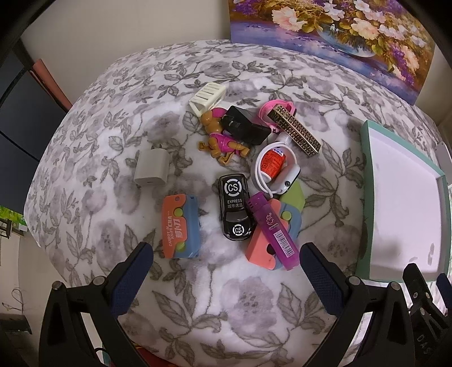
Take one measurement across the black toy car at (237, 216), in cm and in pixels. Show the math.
Real size ~ 7.0 cm
Edge pixels: (230, 174), (241, 240)
Apparent size = sqrt((241 - 230)**2 + (240 - 174)**2) = 67 px
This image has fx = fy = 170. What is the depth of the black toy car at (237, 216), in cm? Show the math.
Depth = focal length * real size / apparent size = 170 * 7.0 / 67 = 17.8 cm
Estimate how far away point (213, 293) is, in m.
0.166
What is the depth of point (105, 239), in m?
0.199
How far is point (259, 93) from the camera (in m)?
0.256
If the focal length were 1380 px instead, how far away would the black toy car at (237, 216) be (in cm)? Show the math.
Depth = focal length * real size / apparent size = 1380 * 7.0 / 67 = 144.2 cm
